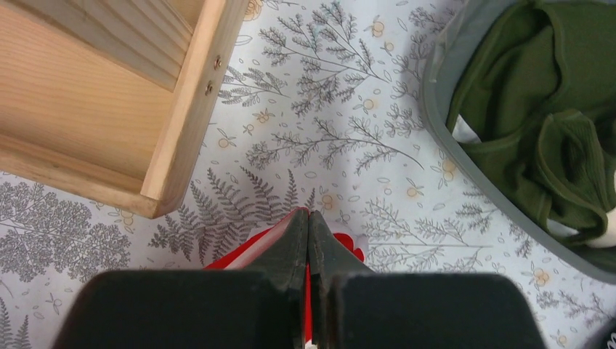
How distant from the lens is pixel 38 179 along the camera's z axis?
0.227m

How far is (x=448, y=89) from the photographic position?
283mm

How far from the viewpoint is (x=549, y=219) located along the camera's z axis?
0.234 m

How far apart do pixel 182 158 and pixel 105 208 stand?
10.1 cm

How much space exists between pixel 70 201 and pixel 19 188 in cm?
4.5

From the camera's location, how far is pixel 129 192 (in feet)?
0.757

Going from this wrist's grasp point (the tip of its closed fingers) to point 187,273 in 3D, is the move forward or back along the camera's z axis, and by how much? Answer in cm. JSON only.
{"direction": "back", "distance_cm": 11.6}

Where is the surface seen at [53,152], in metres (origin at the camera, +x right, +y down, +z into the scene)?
(-0.219, -0.022, 0.265)

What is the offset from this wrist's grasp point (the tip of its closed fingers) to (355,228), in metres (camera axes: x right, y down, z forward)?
(0.042, 0.029, 0.143)

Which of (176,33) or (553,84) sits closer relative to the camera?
(176,33)

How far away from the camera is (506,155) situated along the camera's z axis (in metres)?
0.257

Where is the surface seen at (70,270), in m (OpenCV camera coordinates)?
(-0.220, 0.084, 0.285)

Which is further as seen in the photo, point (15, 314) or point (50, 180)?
point (15, 314)

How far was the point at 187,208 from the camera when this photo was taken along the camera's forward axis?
0.285m

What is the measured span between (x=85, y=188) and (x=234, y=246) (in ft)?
0.412

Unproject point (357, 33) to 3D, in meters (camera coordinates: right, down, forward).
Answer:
(0.042, -0.130, 0.281)

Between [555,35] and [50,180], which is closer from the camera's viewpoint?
[50,180]

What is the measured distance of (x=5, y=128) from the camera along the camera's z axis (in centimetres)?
26.8

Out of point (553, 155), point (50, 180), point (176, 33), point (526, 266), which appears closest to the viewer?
point (176, 33)

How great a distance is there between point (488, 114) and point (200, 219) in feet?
0.903

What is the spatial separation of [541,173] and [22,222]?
435mm

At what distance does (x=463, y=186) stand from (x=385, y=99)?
11.0 centimetres

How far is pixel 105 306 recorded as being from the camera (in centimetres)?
3.1

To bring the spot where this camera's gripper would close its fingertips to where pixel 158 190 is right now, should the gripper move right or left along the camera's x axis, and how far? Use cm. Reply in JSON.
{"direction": "left", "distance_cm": 11.0}

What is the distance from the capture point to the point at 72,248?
28.4 centimetres

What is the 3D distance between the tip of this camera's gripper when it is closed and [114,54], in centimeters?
12.4

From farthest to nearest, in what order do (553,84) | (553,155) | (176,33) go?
(553,84) > (553,155) > (176,33)
